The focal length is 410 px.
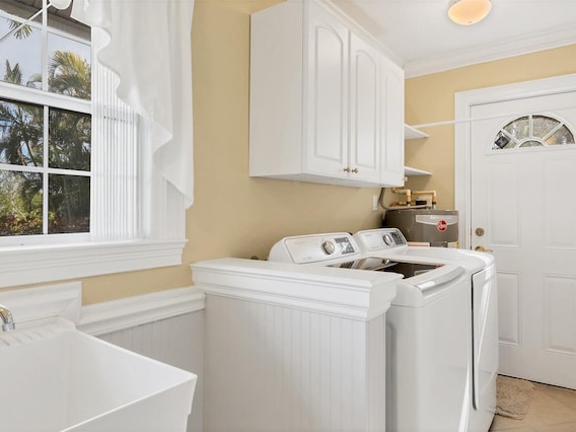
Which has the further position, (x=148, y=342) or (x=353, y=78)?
(x=353, y=78)

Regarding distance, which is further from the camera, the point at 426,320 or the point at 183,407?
the point at 426,320

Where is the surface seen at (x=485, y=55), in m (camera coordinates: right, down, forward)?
(1.50, -1.22, 3.09)

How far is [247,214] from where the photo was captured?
6.36ft

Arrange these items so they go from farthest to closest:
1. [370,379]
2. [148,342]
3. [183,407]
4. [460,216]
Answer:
[460,216], [148,342], [370,379], [183,407]

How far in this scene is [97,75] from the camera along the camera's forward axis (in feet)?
4.54

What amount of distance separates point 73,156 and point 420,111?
2.81 m

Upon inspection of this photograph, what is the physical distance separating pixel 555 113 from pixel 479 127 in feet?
1.65

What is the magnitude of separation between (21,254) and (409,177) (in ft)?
9.79

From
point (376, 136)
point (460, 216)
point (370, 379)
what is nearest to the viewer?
point (370, 379)

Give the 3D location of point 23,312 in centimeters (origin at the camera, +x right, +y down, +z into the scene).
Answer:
(-74, 27, 116)

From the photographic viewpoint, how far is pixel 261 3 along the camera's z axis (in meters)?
2.02

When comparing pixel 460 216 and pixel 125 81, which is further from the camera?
pixel 460 216

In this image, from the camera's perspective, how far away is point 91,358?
3.45ft

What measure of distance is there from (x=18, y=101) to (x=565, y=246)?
10.6 ft

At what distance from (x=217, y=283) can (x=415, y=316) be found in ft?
2.41

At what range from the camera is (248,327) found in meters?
1.50

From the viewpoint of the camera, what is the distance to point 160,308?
1.52 metres

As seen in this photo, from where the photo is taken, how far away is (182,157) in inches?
58.6

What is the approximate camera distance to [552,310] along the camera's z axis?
9.50 feet

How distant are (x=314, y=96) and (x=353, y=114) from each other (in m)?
0.36

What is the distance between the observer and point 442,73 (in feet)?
10.9

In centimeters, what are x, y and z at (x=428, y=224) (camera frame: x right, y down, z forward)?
(96, 6, 278)
